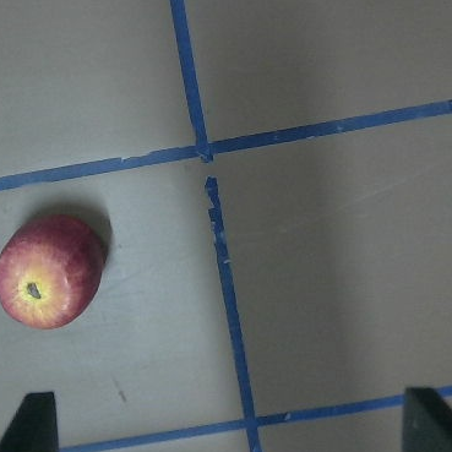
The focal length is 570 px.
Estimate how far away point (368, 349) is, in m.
0.47
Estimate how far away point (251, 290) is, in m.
0.46
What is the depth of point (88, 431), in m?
0.49
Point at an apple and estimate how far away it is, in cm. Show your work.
Pixel: (52, 261)
Edge pixels: (23, 323), (75, 219)
Span in pixels = √((75 − 23)² + (323 − 219)²) = 116 px
Physical span ≈ 8.3 cm
Distance from the camera = focal length × physical span ÷ span in pixels = 570 × 8.3 ÷ 116 = 40.8 cm
